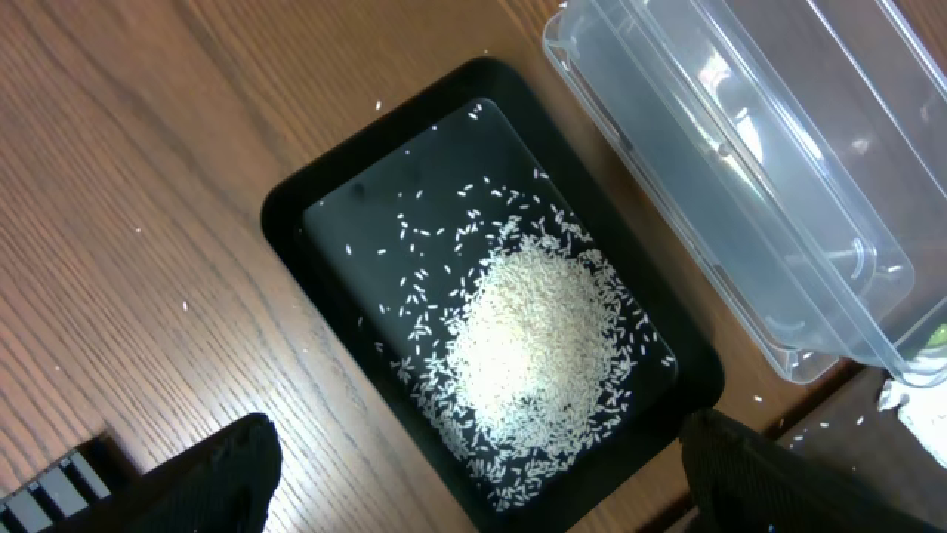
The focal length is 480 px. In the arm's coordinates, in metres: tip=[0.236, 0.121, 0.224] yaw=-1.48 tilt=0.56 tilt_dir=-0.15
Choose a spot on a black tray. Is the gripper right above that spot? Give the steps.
Black tray: at (508, 145)
Spot straight below the gripper: (424, 345)
Error right in the image ≈ 0.057 m
Error up in the image ≈ 0.139 m
Image right, in the arm's axes = (cos(yaw), sin(yaw)) = (cos(-1.48), sin(-1.48)) = (0.091, -0.996)
Image up, in the arm's axes = (-sin(yaw), cos(yaw)) = (0.996, 0.091)
Move = error right * image right + error up * image up = 0.057 * (0.091, -0.996) + 0.139 * (0.996, 0.091) = (0.144, -0.044) m
Goal = tip + move = (0.236, 0.121) + (0.144, -0.044) = (0.380, 0.077) m
Length of the move = sqrt(0.144^2 + (-0.044)^2) = 0.151 m
Lined up (within 0.02 m)? 0.151 >= 0.02, so no
